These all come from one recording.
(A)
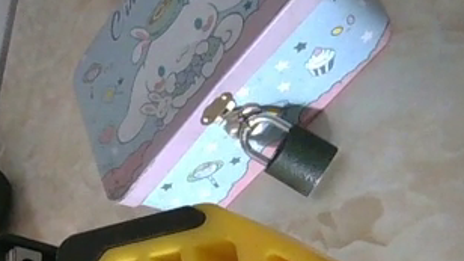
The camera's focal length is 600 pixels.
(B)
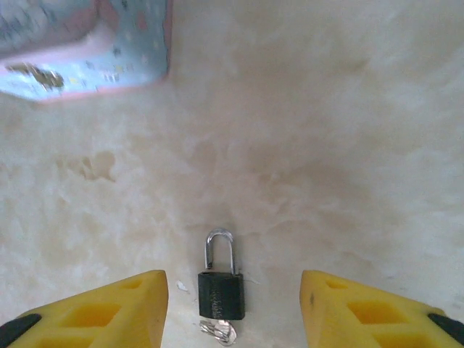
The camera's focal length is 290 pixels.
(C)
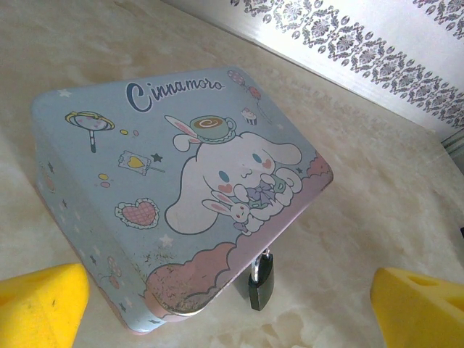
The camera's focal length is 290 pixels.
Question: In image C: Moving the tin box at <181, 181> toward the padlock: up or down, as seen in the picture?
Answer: down

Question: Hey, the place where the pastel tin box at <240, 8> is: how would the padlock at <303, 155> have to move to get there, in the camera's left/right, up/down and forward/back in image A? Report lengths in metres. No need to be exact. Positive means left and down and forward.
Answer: (0.04, -0.07, -0.02)

